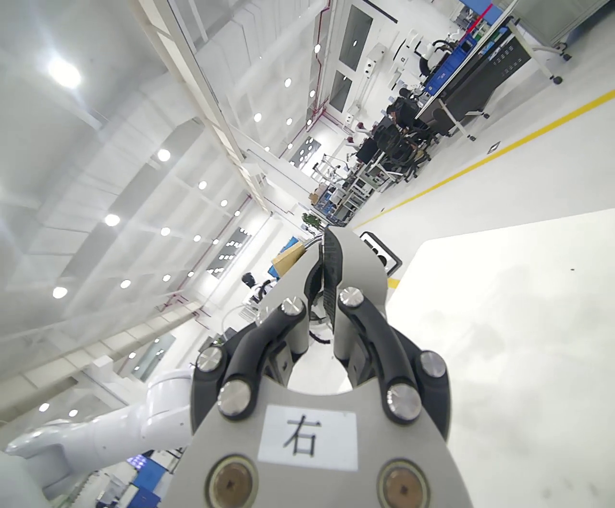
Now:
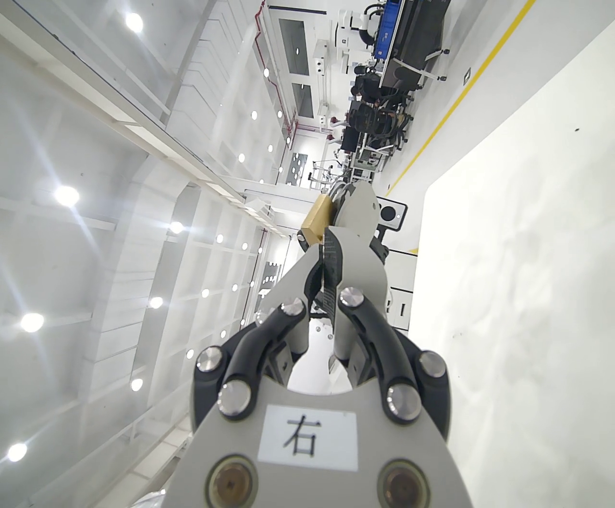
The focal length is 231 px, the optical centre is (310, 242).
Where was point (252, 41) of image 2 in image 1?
[318, 12]
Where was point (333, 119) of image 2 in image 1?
[360, 124]
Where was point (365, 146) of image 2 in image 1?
[378, 163]
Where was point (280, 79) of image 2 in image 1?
[327, 61]
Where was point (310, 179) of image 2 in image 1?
[314, 168]
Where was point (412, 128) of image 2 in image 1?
[425, 168]
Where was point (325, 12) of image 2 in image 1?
[397, 21]
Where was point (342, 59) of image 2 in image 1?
[393, 75]
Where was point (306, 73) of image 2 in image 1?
[354, 68]
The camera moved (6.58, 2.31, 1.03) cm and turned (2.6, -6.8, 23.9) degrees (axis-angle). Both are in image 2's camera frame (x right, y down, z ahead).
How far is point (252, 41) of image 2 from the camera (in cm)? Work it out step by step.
Match in image 1: (318, 12)
Lens distortion: too large to triangulate
Estimated depth ~ 523.4 cm
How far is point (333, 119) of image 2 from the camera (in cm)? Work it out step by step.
Match in image 1: (360, 124)
Lens distortion: small
Without the rotation = (360, 124) rotated by (-2.6, 6.8, -23.9) degrees = (337, 119)
Shift in x = 337 - 333 = 4 px, too small to triangulate
Estimated depth ~ 704.8 cm
